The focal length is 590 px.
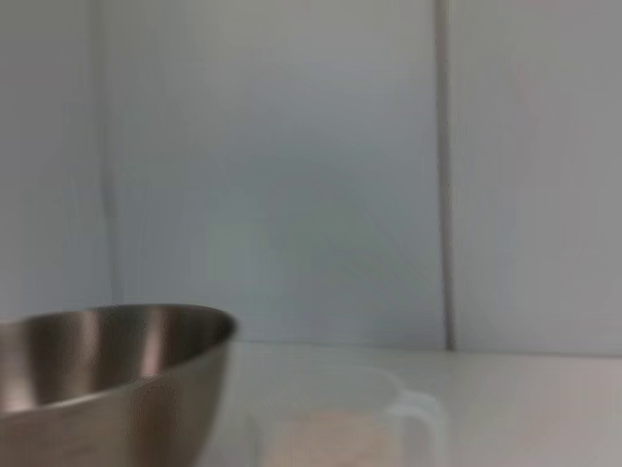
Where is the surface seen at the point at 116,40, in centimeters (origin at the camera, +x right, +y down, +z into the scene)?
(-24.4, -23.5, 71.9)

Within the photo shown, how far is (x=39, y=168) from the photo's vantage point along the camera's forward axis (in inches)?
31.29

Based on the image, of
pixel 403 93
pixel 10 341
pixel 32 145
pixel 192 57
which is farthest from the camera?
pixel 32 145

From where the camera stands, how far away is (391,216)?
0.569 m

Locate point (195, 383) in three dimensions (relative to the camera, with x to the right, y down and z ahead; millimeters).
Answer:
(-65, 79, 316)

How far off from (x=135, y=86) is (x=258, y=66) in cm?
18.0

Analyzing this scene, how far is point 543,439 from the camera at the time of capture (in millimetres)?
378

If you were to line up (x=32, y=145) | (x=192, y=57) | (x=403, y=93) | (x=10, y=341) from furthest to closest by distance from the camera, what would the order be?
(x=32, y=145) > (x=192, y=57) > (x=403, y=93) > (x=10, y=341)

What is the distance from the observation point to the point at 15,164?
81.5 centimetres

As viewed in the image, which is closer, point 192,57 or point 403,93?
point 403,93

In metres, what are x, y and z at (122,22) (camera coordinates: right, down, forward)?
(-0.233, -0.254, 0.712)

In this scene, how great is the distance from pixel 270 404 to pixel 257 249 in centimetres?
20.9

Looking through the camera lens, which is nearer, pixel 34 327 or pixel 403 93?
pixel 34 327

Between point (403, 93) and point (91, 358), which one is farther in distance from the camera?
point (403, 93)

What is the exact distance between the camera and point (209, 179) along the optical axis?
662mm

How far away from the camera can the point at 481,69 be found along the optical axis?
515 mm

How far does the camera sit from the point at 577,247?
0.509 metres

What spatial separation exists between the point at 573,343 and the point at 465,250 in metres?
0.124

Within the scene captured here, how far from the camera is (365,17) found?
1.825ft

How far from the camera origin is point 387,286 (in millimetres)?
581

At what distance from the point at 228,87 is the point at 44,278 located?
387 mm

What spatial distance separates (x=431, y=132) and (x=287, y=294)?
22.7cm

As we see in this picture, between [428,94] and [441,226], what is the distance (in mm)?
121
